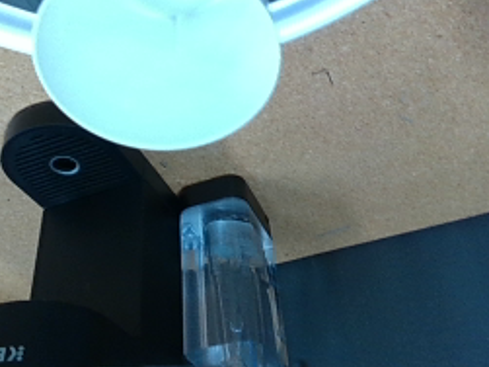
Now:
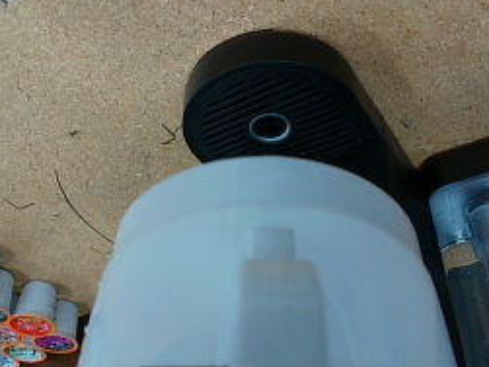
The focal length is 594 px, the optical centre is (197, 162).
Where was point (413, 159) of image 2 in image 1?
[173, 188]
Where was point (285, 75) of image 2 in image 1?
[70, 133]
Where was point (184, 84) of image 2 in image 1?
[3, 130]
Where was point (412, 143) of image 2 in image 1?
[170, 177]
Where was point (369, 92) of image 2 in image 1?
hidden
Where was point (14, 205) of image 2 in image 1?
out of view
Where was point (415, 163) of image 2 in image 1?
[175, 190]
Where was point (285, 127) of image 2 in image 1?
[75, 166]
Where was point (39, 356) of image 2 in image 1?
out of view
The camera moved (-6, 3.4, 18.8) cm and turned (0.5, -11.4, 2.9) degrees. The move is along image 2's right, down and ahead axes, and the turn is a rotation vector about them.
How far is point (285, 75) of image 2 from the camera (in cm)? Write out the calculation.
Same point in image 1: (70, 133)
Lens distortion: small
Without the rotation = (70, 133) rotated by (-0.5, 11.4, -2.9) degrees = (189, 142)
Parallax in x = 189 - 285 = -96 px
Pixels from centre = 189 - 197 = -8 px
Depth = (focal length * move right - pixels from centre * move ahead) / parallax = (594 * (-6) - (-8) * 18.8) / (-96) = (-3564 - (-150.4)) / (-96) = -3413.6 / (-96) = 35.6 cm
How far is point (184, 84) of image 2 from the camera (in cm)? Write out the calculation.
Same point in image 1: (3, 130)
Lens distortion: small
Without the rotation = (3, 130) rotated by (-0.5, 11.4, -2.9) degrees = (126, 143)
Parallax in y = 143 - 84 = 59 px
Pixels from centre = 143 - 162 = -19 px
Depth = (focal length * move down - pixels from centre * move ahead) / parallax = (594 * 3.4 - (-19) * 18.8) / 59 = (2019.6 - (-357.2)) / 59 = 2376.8 / 59 = 40.3 cm
